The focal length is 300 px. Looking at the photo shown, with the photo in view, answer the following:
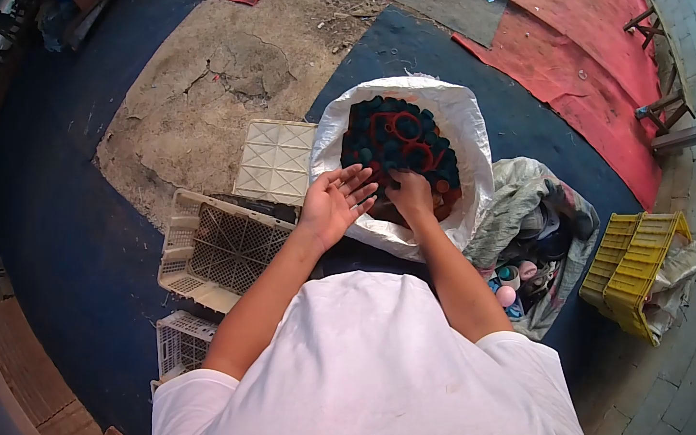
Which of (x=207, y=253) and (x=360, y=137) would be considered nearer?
(x=360, y=137)

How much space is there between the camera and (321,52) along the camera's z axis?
1.47 metres

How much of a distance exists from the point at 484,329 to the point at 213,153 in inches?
60.68

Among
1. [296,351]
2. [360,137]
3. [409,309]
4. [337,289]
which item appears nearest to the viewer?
[296,351]

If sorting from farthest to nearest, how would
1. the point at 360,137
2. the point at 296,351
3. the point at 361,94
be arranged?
1. the point at 360,137
2. the point at 361,94
3. the point at 296,351

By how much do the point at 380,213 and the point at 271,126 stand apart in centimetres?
71.9

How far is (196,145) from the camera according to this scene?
1.49 m

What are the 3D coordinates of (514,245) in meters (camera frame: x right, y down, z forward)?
(0.488, 0.078, 0.764)

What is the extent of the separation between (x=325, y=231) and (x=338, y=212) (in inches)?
2.08

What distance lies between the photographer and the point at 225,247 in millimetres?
1034

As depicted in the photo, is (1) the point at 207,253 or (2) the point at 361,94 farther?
(1) the point at 207,253

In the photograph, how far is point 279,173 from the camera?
45.79 inches

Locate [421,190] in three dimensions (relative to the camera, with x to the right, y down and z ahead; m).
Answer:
(0.142, -0.054, 0.565)

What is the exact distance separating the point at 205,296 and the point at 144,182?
1.10 m

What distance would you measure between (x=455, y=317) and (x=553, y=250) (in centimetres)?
61.2

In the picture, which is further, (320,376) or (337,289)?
(337,289)

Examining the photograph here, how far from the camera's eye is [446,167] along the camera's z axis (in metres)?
0.70

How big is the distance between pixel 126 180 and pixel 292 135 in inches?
49.50

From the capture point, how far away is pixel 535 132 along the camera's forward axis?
4.767 feet

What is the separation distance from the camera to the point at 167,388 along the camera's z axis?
0.28 m

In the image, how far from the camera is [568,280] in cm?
69.7

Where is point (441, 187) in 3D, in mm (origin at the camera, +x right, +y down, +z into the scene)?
(225, -74, 689)

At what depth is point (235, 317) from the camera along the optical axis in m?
0.39
